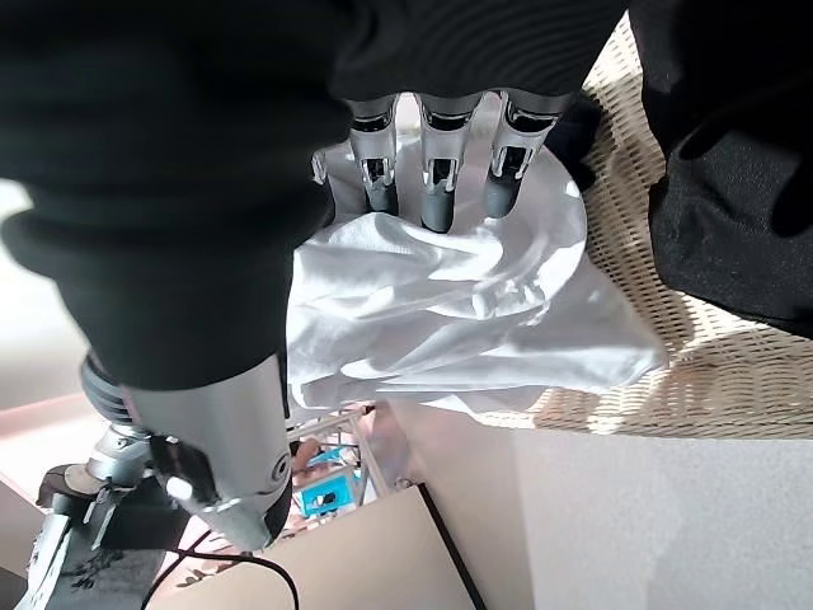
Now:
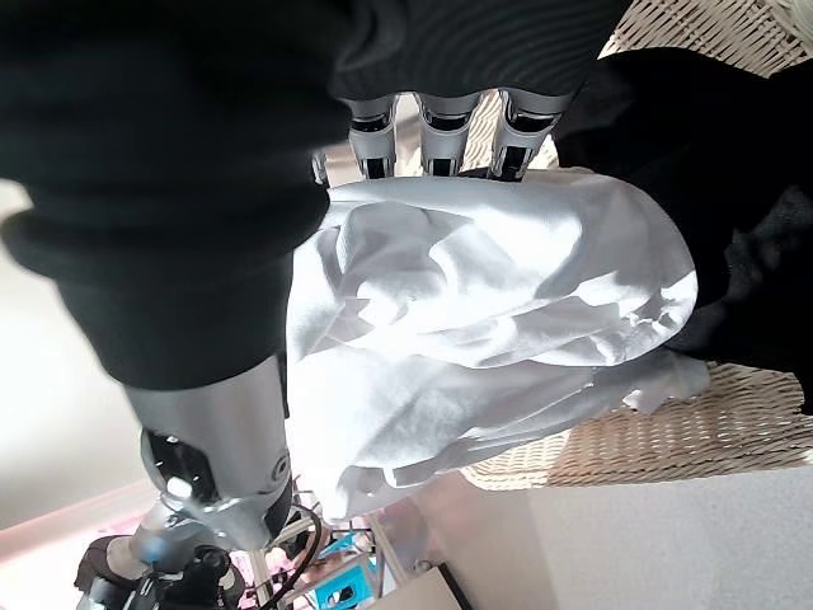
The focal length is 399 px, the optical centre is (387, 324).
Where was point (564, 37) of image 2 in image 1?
on the gripper
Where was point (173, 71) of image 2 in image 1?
on the gripper
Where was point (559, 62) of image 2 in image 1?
on the gripper
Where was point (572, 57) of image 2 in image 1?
on the gripper
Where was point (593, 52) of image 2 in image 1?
on the gripper
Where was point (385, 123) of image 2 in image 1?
on the gripper
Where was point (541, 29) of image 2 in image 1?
on the gripper
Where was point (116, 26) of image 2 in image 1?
on the gripper
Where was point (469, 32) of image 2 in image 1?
on the gripper
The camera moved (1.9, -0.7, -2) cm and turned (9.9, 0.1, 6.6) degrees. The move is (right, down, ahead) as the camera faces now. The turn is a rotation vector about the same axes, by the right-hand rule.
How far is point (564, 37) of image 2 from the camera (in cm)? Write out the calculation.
Match in image 1: it moves with the camera, so can't triangulate
Depth by eye ≈ 7.4 cm
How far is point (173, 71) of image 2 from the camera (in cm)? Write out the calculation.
Match in image 1: it moves with the camera, so can't triangulate
Depth by eye ≈ 4.5 cm
